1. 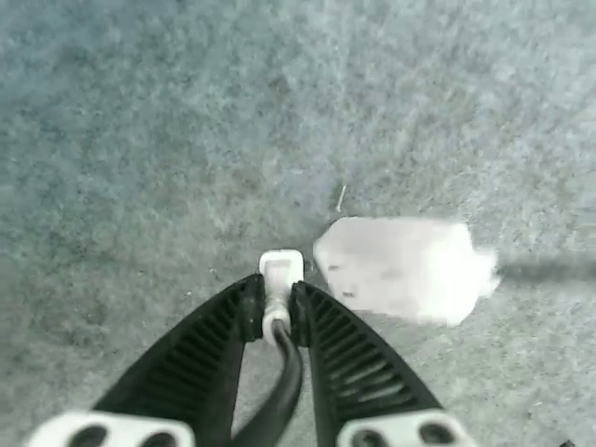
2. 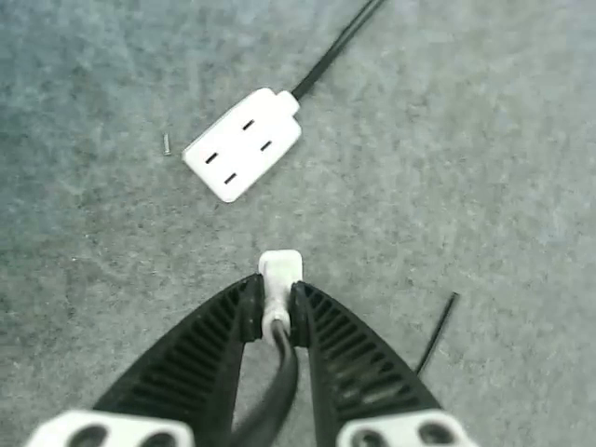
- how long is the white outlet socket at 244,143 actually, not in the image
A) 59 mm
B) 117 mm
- A
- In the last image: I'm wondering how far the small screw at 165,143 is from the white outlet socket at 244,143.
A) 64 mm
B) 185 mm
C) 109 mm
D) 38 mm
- D
